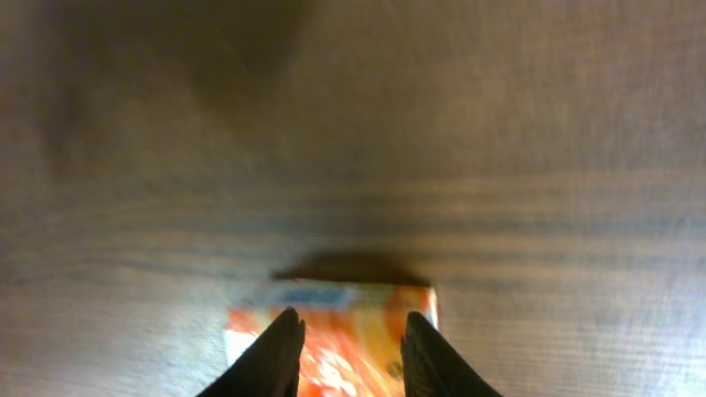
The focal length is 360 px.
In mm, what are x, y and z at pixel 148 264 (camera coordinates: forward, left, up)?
(175, 99, -33)

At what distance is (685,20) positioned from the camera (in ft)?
0.30

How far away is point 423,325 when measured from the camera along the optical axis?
0.08 m

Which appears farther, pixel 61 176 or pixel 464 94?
pixel 61 176

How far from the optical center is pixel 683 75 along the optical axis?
93 mm

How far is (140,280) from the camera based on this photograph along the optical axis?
17.9cm

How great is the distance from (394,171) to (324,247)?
0.04 meters

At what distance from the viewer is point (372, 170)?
12.8cm

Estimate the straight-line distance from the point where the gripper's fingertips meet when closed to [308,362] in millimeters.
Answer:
30

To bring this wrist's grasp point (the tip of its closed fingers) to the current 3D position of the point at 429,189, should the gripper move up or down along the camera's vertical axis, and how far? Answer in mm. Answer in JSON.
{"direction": "up", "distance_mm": 38}

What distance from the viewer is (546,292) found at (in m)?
0.11

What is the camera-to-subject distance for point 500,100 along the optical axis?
0.361 feet

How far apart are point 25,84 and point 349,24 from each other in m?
0.19

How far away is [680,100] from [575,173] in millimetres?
30

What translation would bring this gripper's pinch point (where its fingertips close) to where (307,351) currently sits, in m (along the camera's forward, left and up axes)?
(0.020, 0.013, -0.015)

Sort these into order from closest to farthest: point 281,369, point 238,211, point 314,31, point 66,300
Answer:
point 281,369 → point 314,31 → point 238,211 → point 66,300

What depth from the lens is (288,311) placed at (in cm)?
8.9

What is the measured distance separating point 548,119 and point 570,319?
6.2 centimetres

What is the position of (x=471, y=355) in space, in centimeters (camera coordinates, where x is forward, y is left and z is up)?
(12.3, -4.2, -5.5)

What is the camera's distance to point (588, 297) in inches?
4.23

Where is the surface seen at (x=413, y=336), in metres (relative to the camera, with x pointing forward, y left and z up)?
(0.081, -0.014, -0.032)

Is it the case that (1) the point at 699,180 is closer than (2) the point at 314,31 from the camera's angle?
Yes

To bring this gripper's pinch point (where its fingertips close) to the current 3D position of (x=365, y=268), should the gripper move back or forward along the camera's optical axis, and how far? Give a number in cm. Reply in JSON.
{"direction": "forward", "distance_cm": 3.8}

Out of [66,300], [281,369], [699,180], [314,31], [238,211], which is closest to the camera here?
[281,369]

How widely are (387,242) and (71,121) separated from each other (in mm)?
176

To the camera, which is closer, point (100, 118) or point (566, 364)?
point (566, 364)

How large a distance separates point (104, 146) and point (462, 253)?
0.575 feet
